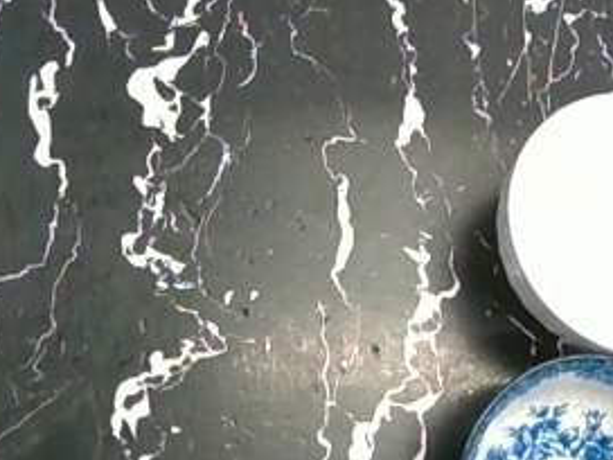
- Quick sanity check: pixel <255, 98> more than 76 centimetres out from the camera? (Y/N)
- N
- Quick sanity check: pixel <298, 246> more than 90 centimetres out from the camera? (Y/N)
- N
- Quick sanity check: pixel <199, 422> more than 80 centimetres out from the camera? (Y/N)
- N
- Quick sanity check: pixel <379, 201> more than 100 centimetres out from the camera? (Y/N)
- N
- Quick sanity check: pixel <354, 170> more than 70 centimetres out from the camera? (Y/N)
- N
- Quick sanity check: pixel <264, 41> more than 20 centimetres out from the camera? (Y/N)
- Y
